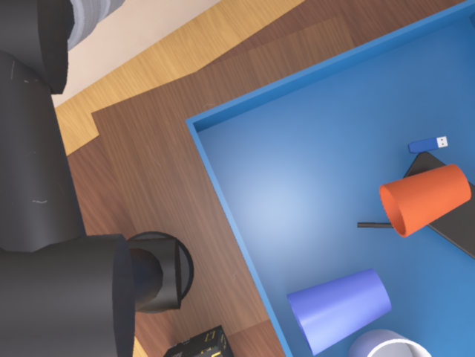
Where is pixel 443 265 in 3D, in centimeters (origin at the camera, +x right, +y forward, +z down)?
(25.9, 85.8, 10.9)

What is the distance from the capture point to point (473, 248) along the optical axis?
33.06 inches

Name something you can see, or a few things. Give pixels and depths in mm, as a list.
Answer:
- USB stick [427, 145]: 834 mm

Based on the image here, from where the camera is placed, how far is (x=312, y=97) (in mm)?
880

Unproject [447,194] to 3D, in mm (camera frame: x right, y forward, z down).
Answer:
(238, 772, 18)

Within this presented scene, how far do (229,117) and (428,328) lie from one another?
362mm

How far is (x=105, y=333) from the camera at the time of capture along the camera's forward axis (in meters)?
0.34

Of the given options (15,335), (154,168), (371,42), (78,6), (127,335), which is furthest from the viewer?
(154,168)

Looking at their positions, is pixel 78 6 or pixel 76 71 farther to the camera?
pixel 76 71

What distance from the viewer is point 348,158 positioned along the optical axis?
2.861 ft

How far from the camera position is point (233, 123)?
87.6 cm

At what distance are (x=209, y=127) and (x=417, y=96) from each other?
0.27 meters

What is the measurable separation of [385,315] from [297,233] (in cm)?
14.9

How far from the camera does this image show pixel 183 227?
86.5 centimetres

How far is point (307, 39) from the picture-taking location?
89.1cm

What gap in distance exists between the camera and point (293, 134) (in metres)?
0.88

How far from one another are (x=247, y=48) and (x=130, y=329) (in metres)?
0.57

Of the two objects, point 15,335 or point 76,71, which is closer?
point 15,335
